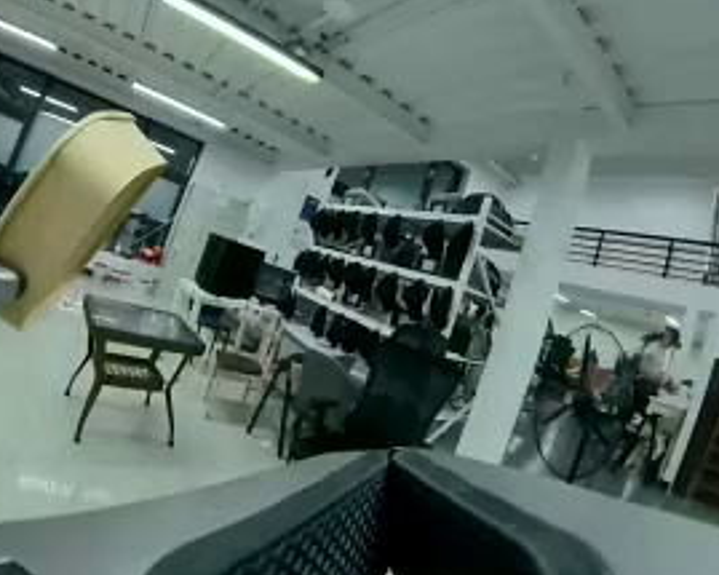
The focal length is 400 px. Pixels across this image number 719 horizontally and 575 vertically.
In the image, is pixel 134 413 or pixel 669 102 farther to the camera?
pixel 134 413

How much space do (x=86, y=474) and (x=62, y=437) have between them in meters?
0.372

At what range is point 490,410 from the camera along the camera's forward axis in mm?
2630

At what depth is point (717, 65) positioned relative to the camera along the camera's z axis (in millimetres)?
1511

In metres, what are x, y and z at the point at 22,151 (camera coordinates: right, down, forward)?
(-4.781, -1.818, 4.655)

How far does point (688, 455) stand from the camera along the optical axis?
120.96 inches

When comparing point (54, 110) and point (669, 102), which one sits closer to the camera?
point (669, 102)

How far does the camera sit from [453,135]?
3.590 metres

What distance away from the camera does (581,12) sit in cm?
166.5

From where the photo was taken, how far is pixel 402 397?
2.245 m

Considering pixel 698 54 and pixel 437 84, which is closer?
pixel 698 54

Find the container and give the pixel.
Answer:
(76, 196)

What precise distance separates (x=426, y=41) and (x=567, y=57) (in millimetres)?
1048

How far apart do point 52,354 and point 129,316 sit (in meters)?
1.346

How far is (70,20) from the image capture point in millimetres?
3559

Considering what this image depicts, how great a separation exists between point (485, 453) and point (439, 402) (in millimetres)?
794

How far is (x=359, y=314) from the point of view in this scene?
325.5 centimetres

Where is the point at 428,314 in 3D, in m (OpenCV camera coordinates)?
(0.446, 0.175, 2.586)
